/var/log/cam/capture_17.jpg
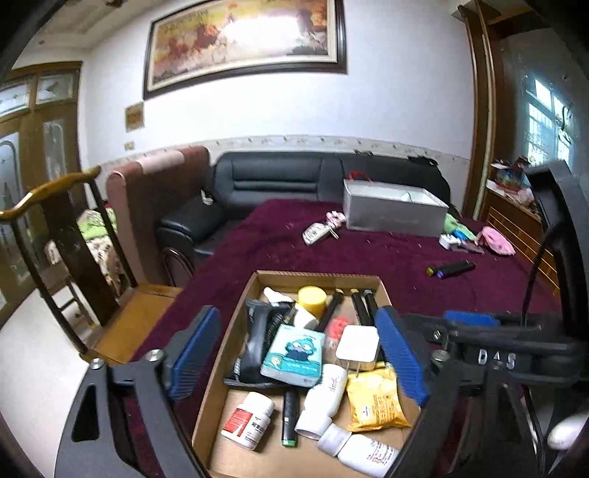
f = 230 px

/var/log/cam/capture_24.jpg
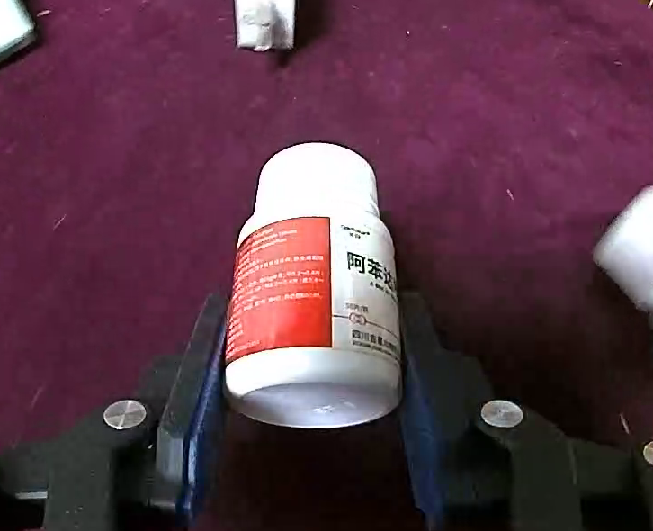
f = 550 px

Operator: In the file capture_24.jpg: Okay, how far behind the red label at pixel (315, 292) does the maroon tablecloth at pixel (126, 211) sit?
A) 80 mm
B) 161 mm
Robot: A)
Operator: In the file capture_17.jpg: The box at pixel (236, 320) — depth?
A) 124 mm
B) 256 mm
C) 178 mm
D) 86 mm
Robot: B)
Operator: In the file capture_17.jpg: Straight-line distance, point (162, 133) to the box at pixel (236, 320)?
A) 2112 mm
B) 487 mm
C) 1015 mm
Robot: A)
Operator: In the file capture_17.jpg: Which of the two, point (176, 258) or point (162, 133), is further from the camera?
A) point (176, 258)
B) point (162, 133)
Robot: B)
